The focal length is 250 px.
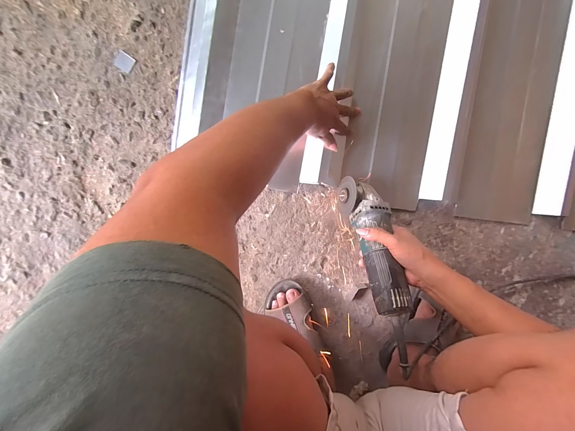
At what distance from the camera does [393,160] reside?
532mm

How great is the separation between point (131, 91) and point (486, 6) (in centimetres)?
70.9

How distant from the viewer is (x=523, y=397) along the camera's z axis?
190 mm

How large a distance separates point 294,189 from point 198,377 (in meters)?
0.45

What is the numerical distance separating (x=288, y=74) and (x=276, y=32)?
81 millimetres

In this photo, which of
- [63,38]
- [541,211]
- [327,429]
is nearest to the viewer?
[327,429]

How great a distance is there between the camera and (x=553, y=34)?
0.53 metres

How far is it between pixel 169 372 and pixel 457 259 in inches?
24.98

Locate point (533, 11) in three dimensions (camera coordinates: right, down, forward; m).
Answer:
(0.506, -0.421, 0.516)

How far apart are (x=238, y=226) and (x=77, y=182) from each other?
1.104 ft

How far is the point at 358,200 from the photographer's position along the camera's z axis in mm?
482

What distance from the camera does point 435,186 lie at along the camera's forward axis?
525 millimetres

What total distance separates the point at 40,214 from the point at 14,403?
598 mm

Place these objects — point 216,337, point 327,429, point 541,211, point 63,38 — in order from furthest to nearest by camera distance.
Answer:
1. point 541,211
2. point 63,38
3. point 327,429
4. point 216,337

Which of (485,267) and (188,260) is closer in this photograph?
(188,260)

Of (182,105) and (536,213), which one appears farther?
(536,213)

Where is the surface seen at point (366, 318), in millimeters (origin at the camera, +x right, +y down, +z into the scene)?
(177, 233, 565)

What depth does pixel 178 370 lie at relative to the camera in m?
0.10

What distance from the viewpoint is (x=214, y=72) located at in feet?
1.60

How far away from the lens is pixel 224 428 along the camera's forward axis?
0.10 m

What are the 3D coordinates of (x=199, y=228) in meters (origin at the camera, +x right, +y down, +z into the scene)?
(-0.050, 0.007, 0.142)

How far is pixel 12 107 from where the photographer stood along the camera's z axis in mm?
490

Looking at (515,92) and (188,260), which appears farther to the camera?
(515,92)
